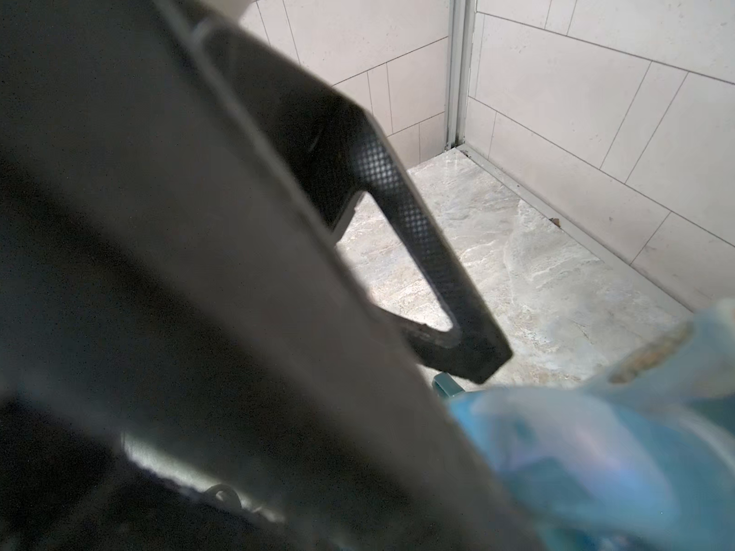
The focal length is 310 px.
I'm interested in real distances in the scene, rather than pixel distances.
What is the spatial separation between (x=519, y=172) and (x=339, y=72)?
36.2 centimetres

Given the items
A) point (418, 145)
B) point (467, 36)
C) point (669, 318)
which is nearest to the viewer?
point (669, 318)

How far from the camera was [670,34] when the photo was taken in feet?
1.168

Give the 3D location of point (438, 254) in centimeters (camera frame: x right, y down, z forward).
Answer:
(1.8, -0.5, 8.4)

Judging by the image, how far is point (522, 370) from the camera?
38.3cm

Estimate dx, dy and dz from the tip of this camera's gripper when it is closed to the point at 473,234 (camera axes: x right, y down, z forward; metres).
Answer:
(0.178, -0.115, 0.433)

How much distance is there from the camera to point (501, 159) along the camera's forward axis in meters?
0.630

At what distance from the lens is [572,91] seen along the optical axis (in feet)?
1.521

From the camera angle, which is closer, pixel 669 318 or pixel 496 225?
pixel 669 318

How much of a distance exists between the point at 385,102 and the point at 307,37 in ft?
0.587

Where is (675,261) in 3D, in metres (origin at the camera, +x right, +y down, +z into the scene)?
(0.376, -0.014, 0.420)

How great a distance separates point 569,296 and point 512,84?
1.110ft

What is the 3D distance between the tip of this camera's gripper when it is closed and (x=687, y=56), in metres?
0.485

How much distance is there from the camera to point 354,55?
1.803 ft

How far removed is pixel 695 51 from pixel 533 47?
0.198 metres

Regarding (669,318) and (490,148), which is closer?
(669,318)

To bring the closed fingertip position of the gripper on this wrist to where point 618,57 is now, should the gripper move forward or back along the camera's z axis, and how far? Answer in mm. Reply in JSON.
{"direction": "forward", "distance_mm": 313}

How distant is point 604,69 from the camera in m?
0.419

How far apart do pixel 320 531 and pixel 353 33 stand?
0.634 metres

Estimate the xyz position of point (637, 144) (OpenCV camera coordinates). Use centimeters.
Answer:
(32.1, -14.5, 41.5)

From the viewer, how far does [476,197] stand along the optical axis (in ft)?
1.889

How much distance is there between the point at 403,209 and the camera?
0.084m

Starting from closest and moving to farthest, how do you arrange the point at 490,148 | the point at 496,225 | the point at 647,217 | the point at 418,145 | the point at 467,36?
the point at 647,217
the point at 496,225
the point at 467,36
the point at 490,148
the point at 418,145

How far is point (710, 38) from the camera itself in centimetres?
33.3

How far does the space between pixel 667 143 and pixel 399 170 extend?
1.503 feet

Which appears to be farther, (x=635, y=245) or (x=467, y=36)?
(x=467, y=36)
